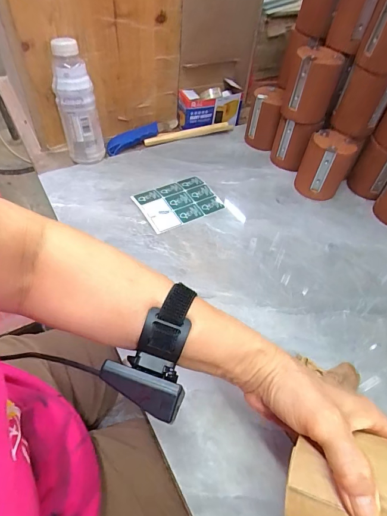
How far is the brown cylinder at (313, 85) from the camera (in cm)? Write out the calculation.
Endpoints: (323, 46), (296, 123)
Real span ≈ 14.5 cm
Span in the image = sqrt((323 - 296)^2 + (123 - 46)^2) = 82 px
Focal length ≈ 330 px
Distance from the camera = focal length * real span / span in the image = 330 * 14.5 / 82 = 58.4 cm
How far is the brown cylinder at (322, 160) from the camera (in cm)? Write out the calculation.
Endpoints: (340, 133), (306, 197)
Real span ≈ 13.3 cm
Span in the image = sqrt((340 - 306)^2 + (197 - 133)^2) = 72 px
Distance from the camera = focal length * real span / span in the image = 330 * 13.3 / 72 = 61.0 cm
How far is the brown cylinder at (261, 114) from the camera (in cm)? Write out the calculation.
Endpoints: (271, 86), (257, 150)
Real span ≈ 13.9 cm
Span in the image = sqrt((271 - 257)^2 + (150 - 86)^2) = 66 px
Distance from the camera = focal length * real span / span in the image = 330 * 13.9 / 66 = 69.5 cm
